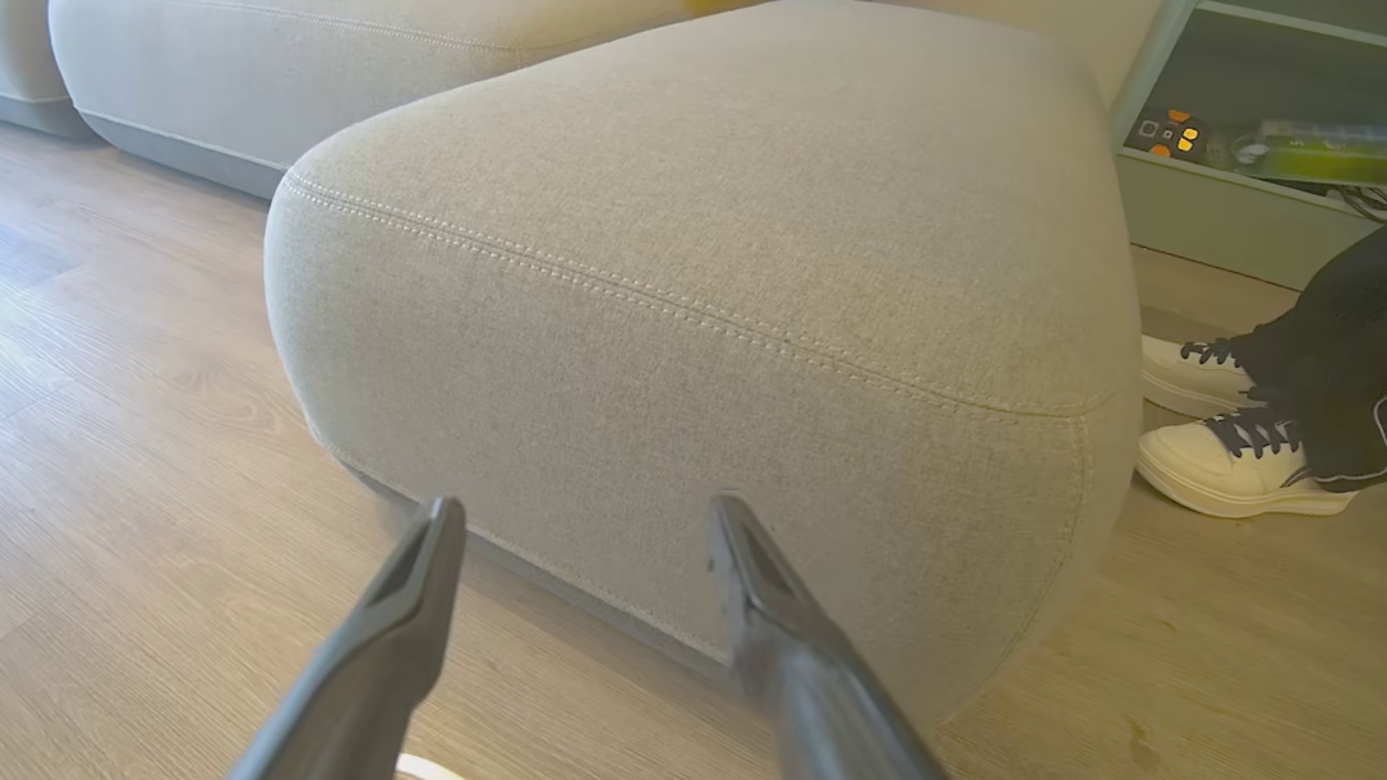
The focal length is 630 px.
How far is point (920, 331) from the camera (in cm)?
28.4
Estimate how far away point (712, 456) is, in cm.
32.2
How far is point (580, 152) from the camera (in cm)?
38.4
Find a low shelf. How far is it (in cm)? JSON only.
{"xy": [1261, 190], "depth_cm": 108.9}
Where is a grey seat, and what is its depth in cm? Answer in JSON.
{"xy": [710, 254], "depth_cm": 31.8}
